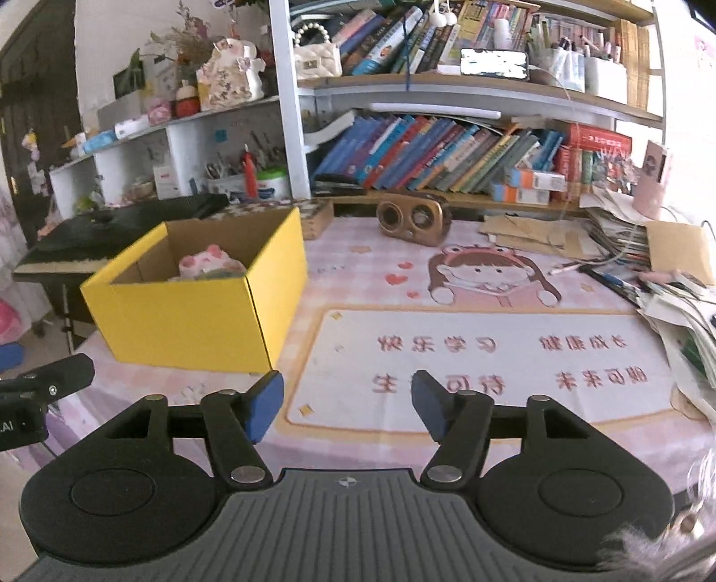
Judging by the image, how wide do you think the brown speaker is?
=> 8.6 cm
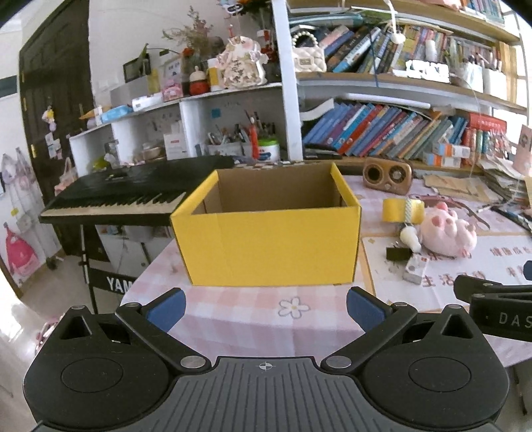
Judging by the image, how wide do you think the yellow cardboard box is?
=> 23.3 cm
